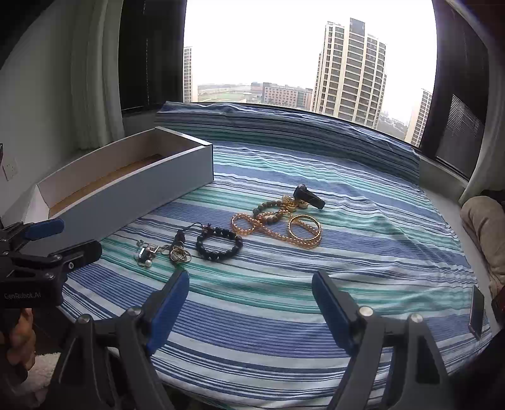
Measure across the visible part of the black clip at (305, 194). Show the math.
Actual size ≈ 7.4 cm
Endpoints: (294, 190), (325, 202)
Size in the image = √((325 − 294)² + (202 − 190)²) = 33 px
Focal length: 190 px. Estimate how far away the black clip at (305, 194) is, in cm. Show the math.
Distance from the camera = focal length × actual size ÷ size in the image = 190 × 7.4 ÷ 33 = 42.6 cm
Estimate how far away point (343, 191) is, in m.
0.50
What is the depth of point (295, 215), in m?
0.39
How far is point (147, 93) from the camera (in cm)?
78.7
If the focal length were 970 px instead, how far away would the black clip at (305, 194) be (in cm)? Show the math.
Distance from the camera = focal length × actual size ÷ size in the image = 970 × 7.4 ÷ 33 = 217.5 cm
